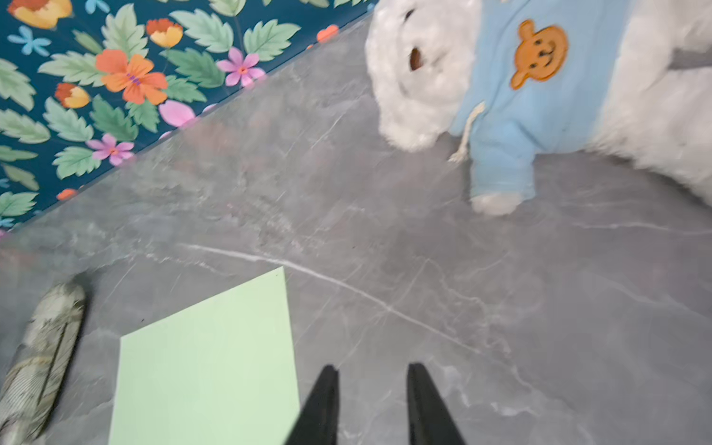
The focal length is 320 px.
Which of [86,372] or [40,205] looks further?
[40,205]

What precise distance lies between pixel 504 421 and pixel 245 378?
0.211m

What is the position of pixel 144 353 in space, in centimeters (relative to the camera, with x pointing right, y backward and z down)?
(-22.3, -35.1, 12.7)

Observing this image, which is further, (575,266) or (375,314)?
(375,314)

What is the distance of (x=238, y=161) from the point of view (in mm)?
401

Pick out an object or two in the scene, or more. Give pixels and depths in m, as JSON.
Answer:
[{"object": "teddy bear", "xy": [535, 71], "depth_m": 0.202}]

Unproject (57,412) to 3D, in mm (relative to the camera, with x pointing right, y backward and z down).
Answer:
(-327, -372, 192)

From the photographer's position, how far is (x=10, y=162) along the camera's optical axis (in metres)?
0.480

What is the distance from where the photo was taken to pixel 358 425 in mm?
248

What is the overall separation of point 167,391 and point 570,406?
340 mm

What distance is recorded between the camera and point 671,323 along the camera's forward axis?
0.196 m

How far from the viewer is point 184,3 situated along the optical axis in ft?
1.169

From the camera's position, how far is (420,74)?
0.226 metres

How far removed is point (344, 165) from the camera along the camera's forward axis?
1.094 ft

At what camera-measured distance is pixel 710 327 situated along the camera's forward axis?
0.188 meters

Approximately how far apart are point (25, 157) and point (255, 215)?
1.321 feet

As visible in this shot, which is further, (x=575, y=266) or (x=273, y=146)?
(x=273, y=146)

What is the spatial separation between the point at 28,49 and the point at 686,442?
661mm
